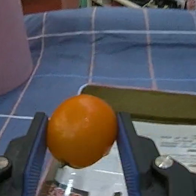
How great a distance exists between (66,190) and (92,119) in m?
0.113

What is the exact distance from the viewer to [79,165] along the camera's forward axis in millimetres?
109

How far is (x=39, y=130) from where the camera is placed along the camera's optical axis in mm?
102

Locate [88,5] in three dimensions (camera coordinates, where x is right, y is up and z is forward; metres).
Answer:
(-0.092, 1.005, 2.362)

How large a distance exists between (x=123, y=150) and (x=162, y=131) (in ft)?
0.514

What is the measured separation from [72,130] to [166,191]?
0.165 feet

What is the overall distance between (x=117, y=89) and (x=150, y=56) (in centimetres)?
14.1

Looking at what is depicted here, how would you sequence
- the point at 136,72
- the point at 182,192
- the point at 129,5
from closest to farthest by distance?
1. the point at 182,192
2. the point at 136,72
3. the point at 129,5

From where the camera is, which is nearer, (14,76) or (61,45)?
(14,76)

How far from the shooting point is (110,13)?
0.375m

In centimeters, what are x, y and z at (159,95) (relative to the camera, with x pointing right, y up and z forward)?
(6.3, 0.2, 23.2)

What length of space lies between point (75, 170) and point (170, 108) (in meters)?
0.118

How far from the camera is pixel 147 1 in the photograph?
1566mm

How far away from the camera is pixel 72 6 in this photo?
2985 mm

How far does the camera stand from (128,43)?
35.9 centimetres

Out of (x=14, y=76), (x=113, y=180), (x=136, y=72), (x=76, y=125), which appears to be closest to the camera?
(x=76, y=125)

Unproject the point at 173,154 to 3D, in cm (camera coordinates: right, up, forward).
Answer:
(7.7, -5.9, 22.2)

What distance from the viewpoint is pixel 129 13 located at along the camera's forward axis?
0.371 meters

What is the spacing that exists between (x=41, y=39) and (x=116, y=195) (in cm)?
28.9

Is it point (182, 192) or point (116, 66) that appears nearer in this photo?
point (182, 192)

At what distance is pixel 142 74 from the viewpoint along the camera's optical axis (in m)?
0.333

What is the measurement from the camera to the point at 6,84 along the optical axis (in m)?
0.301

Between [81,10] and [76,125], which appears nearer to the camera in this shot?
[76,125]
